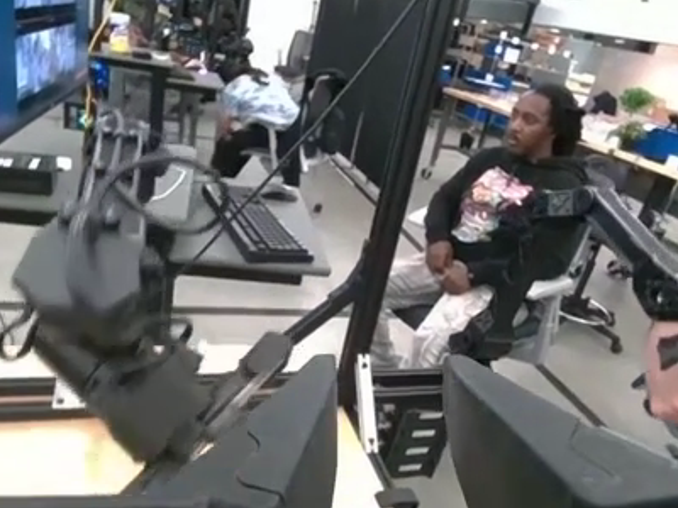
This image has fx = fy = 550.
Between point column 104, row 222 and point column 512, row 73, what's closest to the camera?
point column 104, row 222
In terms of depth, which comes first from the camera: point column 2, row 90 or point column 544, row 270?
point column 2, row 90
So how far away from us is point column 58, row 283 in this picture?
0.316 meters
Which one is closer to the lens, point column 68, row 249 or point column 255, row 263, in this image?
point column 68, row 249
